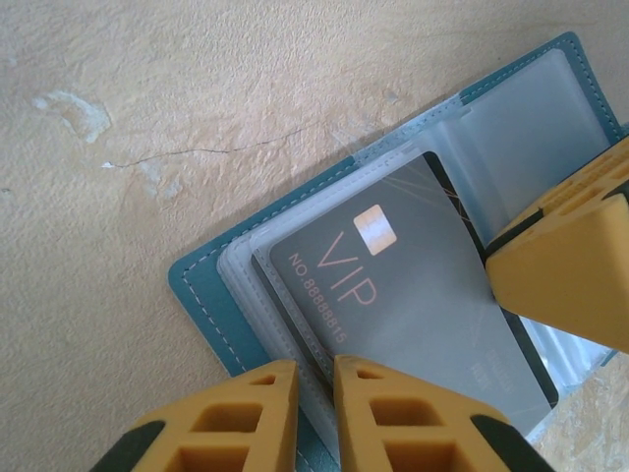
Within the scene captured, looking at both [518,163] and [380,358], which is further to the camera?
[518,163]

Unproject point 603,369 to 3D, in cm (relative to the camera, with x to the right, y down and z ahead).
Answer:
(11.2, 5.2, 14.4)

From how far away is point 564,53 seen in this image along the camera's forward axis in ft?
0.44

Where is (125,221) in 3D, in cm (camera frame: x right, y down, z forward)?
(-4.4, -0.3, 9.0)

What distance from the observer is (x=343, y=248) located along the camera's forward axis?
3.77 inches

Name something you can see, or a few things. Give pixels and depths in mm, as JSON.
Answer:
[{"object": "open card holder", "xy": [197, 280], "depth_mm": 92}]

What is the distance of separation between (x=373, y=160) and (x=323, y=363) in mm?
56

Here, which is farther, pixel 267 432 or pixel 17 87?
pixel 17 87

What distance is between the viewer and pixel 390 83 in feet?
0.38

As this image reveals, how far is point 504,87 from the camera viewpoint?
0.12 metres

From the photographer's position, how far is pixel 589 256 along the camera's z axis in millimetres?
77

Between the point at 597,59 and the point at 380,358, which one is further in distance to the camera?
the point at 597,59

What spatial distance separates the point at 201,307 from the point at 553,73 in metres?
0.14

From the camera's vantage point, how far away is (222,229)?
0.10 meters

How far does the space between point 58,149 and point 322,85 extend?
0.07 metres

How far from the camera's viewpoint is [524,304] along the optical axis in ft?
0.32

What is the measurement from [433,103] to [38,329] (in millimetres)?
122

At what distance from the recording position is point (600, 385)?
14.4 cm
